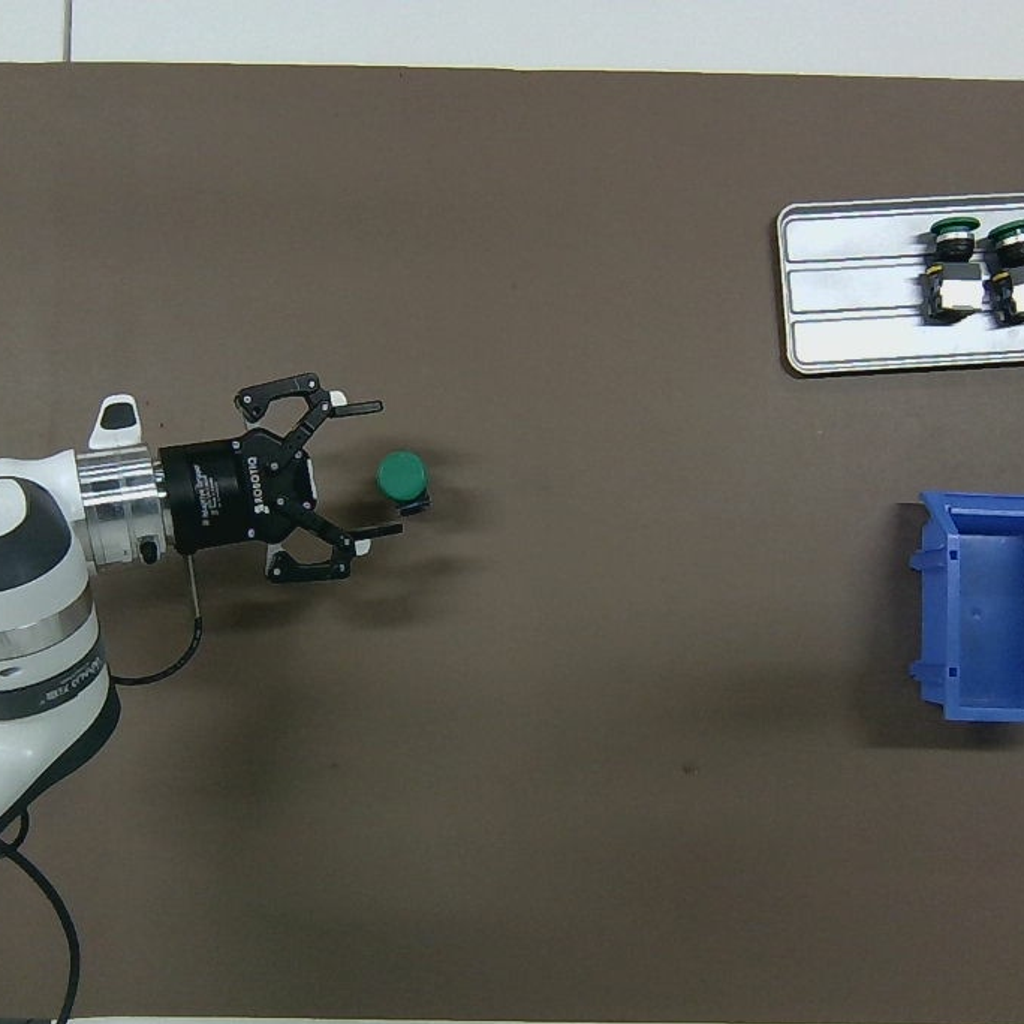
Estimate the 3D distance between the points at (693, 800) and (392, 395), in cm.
41.7
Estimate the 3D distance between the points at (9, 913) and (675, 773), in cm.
54.4
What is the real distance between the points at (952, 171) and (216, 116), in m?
0.635
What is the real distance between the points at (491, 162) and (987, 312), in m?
0.439
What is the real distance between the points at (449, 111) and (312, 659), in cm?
48.2
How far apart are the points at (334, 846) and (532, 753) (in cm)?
17.7
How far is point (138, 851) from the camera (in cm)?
82.9
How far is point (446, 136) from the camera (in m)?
0.884
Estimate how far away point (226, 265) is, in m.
0.877
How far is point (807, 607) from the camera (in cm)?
84.8
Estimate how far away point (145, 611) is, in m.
0.847
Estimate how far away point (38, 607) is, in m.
0.582
